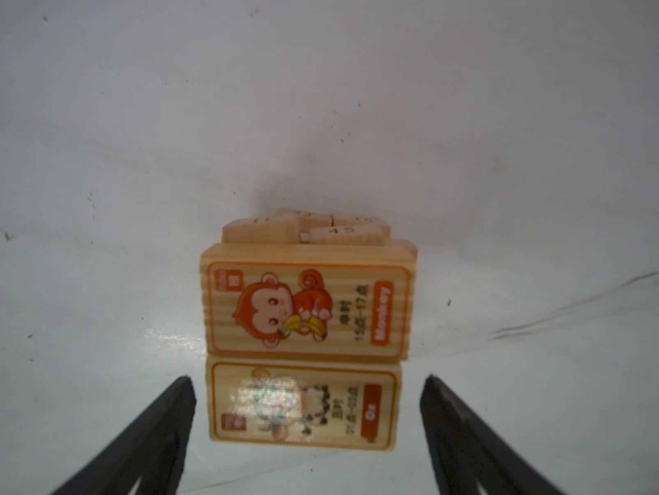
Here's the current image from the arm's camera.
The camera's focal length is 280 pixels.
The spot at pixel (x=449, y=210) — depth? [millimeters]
Somewhere near 134mm.
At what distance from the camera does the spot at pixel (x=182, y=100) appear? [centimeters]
It's 11.5cm away.
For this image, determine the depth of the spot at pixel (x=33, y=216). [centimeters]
Roughly 12.4cm from the viewpoint.
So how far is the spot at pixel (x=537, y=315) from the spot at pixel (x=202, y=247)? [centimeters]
17.0cm
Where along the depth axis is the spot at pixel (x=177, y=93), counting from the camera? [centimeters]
11.5cm from the camera.
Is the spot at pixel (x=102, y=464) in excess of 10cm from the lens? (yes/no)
No
